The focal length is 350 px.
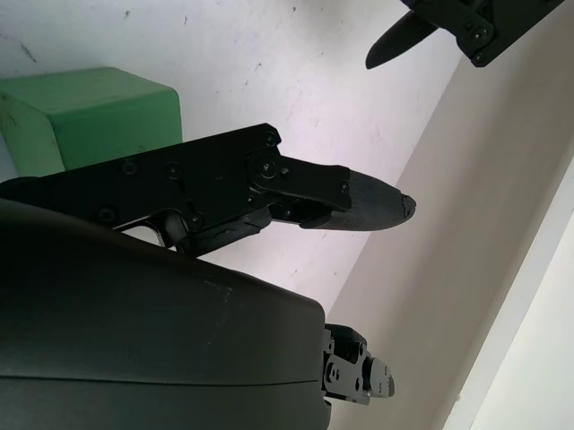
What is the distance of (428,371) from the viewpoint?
24.17 inches

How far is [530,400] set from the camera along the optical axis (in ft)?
2.047

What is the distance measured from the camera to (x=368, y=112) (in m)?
0.420

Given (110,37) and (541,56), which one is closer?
(110,37)

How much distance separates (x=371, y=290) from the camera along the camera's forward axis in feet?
2.098

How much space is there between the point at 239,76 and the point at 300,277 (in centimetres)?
28.7

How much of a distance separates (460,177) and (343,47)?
49.3 centimetres

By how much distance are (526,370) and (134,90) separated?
0.731 metres

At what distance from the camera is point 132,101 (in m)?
0.125

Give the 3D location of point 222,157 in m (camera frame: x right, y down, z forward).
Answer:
(-0.018, -0.014, 0.087)

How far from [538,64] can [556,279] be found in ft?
1.512

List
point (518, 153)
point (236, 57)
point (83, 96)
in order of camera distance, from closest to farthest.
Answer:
point (83, 96), point (236, 57), point (518, 153)

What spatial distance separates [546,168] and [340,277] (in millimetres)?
452

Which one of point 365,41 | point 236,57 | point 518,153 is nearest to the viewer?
point 236,57

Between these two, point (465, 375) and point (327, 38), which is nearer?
point (327, 38)

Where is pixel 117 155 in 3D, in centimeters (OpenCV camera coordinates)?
(-6.4, -2.2, 12.7)

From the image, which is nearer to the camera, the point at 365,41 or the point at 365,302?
the point at 365,41

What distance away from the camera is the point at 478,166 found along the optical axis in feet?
2.368

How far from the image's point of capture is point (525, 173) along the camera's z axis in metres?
0.704

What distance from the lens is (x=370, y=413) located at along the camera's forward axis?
2.024 ft

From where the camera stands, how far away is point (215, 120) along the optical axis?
8.92 inches

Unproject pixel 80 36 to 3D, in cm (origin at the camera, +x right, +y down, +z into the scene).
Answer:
(-8.9, -7.5, 14.5)

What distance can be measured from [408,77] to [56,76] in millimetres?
443
